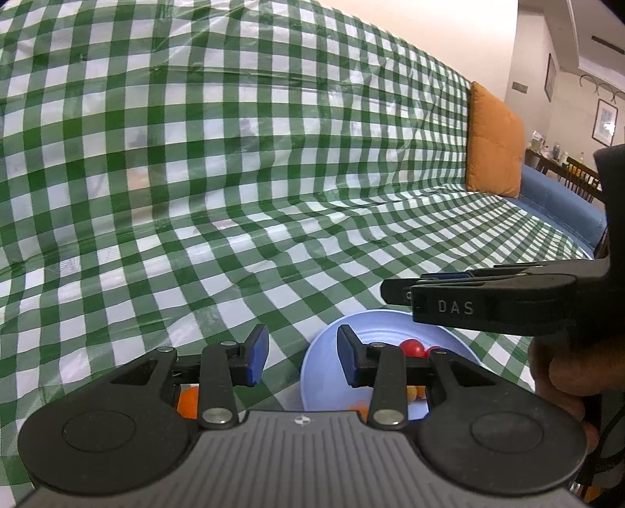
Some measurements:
Input: Could you estimate how far the spot at x=205, y=316 is from the camera in cm? Use a full sentence.
Output: The spot at x=205, y=316 has a depth from the camera of 28.3 centimeters.
Input: Report the depth difference of the cloth at x=242, y=188 with respect to the bowl at x=324, y=360. I need it in cm. Use a full sentence.
Output: Behind the bowl at x=324, y=360, at a greater camera distance, sits the cloth at x=242, y=188, by 20.6 centimeters.
Input: How far apart, point to point, are the cloth at x=242, y=188 and the bowl at x=324, y=360 in cm? Use a full sentence.
Output: The Euclidean distance from the cloth at x=242, y=188 to the bowl at x=324, y=360 measures 32.1 centimeters.
Input: If you measured straight from the spot at x=129, y=459 to the spot at x=118, y=290 with a ruler, what would you get in cm? Use a full sentence.
Output: The Euclidean distance from the spot at x=129, y=459 to the spot at x=118, y=290 measures 31.0 centimeters.
Input: For the spot at x=129, y=459 and the spot at x=258, y=406, which is farther from the camera? Use a full sentence.
Output: Given the spot at x=129, y=459 and the spot at x=258, y=406, the farther one from the lens is the spot at x=258, y=406.
